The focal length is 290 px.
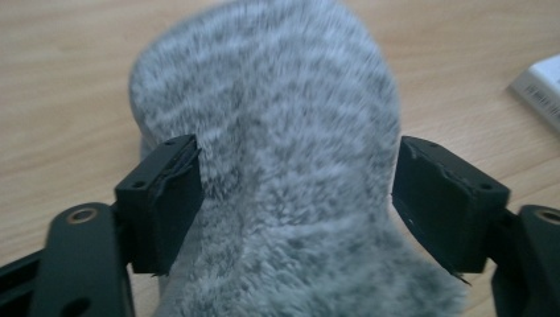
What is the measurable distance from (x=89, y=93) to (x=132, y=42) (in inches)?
1.74

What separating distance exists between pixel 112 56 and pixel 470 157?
21.3cm

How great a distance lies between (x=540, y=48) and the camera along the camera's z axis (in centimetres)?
18.3

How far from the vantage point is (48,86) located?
16.5 centimetres

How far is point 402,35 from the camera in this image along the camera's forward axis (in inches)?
7.38

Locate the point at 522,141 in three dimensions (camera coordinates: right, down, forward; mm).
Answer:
(127, -9, 149)

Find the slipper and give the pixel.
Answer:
(278, 119)

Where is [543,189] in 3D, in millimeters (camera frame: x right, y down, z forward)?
(127, 15, 137)

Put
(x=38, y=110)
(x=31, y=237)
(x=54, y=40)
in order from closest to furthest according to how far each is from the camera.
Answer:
(x=31, y=237) → (x=38, y=110) → (x=54, y=40)

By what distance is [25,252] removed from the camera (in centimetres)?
12.1

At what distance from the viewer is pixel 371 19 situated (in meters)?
0.195

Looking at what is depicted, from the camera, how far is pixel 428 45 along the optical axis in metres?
0.183

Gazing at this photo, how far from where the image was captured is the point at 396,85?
16.7 centimetres

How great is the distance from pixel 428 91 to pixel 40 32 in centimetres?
24.7

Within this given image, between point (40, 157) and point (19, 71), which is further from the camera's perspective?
point (19, 71)

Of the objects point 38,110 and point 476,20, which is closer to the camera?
point 38,110

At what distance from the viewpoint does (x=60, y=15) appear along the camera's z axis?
19.5cm

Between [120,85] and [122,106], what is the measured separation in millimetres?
16
